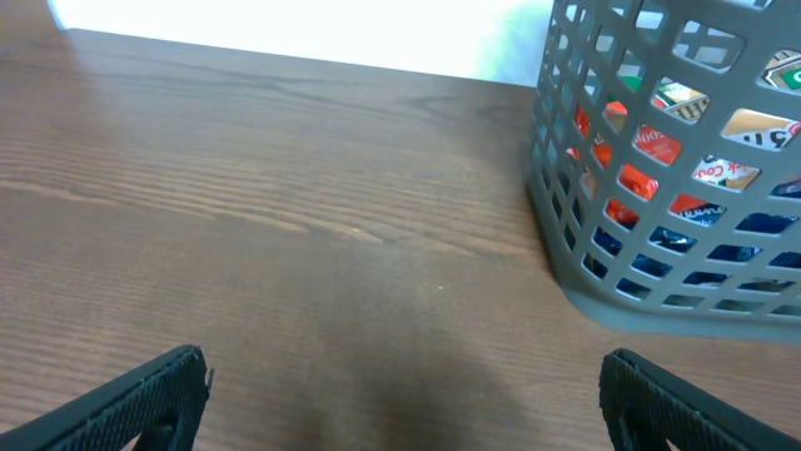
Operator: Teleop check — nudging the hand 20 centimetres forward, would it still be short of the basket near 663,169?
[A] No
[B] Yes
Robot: A
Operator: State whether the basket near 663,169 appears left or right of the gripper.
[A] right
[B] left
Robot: A
